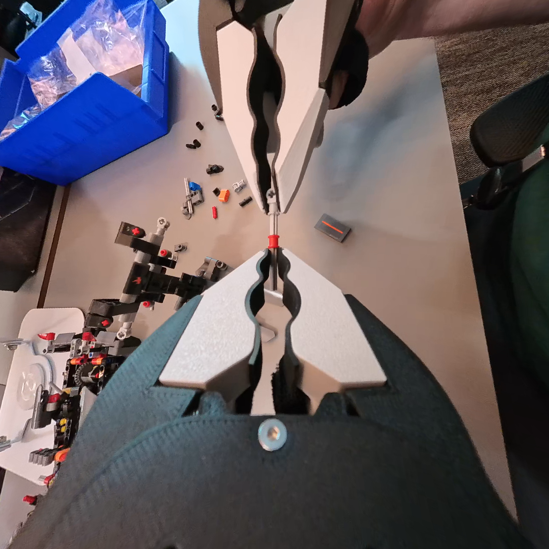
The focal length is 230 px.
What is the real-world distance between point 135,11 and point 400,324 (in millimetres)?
558

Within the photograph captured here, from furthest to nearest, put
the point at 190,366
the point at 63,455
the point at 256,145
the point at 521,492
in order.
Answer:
the point at 63,455
the point at 521,492
the point at 256,145
the point at 190,366

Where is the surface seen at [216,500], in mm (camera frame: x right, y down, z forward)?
(-10, 40, 41)

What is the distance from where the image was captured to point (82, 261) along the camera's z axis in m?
0.370

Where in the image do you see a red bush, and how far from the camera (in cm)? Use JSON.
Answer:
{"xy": [272, 240], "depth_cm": 14.0}

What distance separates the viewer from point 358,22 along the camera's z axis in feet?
0.451

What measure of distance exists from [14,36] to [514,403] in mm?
2991

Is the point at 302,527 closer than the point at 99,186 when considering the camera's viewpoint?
Yes

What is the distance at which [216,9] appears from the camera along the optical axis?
0.127 meters

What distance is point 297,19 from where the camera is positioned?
0.364ft

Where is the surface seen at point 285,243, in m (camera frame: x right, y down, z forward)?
(0.011, -0.033, 0.242)

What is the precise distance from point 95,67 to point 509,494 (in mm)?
689

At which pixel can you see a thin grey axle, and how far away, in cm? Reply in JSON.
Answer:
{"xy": [274, 267], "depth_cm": 13.7}

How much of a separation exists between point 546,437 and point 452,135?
108.5 centimetres

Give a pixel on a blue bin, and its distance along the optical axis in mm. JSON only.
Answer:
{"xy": [83, 119], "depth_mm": 309}

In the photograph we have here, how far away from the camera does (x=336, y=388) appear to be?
62 millimetres

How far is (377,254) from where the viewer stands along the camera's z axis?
0.205 meters

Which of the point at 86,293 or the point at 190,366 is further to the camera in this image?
the point at 86,293

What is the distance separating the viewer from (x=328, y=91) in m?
0.119

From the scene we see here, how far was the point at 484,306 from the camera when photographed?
188 mm

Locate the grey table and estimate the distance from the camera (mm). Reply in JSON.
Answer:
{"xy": [386, 178], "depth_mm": 216}
